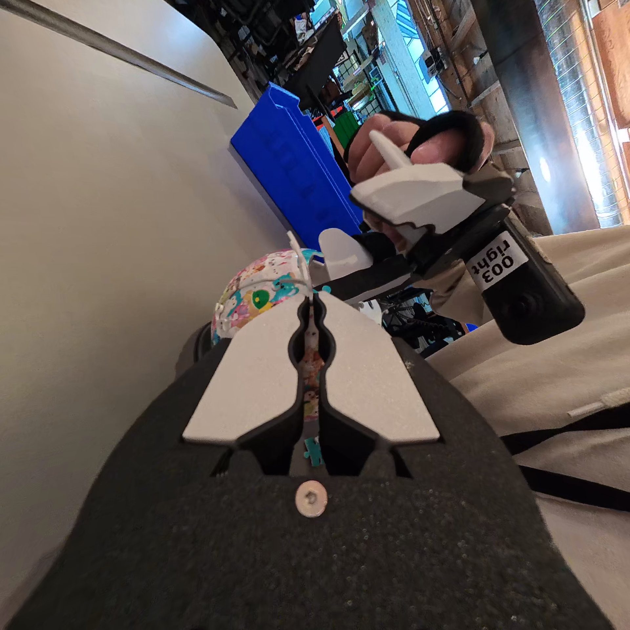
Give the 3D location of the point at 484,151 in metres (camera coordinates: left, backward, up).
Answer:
(-0.092, -0.144, 0.089)

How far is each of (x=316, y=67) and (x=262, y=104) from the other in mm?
1898

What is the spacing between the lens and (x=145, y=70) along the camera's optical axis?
318 mm

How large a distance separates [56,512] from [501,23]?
4830 mm

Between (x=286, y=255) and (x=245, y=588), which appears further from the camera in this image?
(x=286, y=255)

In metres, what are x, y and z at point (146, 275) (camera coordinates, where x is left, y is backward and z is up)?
(0.129, -0.202, 0.030)

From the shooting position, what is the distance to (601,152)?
272.5cm

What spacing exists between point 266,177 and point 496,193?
384 mm

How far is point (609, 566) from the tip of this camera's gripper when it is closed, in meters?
0.264

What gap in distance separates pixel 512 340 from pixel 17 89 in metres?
0.384

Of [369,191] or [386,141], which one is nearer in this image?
[369,191]

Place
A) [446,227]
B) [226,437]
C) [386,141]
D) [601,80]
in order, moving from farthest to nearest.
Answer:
[601,80] → [446,227] → [386,141] → [226,437]

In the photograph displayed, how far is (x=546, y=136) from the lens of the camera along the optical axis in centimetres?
320.9

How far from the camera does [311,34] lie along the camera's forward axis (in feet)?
10.341

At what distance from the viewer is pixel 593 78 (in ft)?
8.298

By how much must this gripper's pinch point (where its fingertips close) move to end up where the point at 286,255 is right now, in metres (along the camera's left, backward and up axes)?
(0.018, -0.031, 0.030)

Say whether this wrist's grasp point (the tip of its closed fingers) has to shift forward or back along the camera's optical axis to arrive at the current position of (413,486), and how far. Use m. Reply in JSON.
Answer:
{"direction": "back", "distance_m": 0.092}

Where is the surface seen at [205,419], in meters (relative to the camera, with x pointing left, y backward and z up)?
(0.028, -0.067, -0.027)

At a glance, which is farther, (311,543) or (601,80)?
(601,80)

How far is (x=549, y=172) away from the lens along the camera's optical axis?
337.2 cm

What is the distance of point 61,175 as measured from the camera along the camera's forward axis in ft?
0.594

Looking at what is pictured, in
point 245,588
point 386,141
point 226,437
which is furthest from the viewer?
point 386,141

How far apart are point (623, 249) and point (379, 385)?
0.395 meters

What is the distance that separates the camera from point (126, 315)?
177mm

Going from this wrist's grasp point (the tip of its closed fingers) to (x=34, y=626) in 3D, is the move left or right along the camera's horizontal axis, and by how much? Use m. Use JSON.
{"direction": "left", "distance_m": 0.040}

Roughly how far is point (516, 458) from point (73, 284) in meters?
0.372

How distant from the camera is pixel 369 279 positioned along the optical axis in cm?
17.7
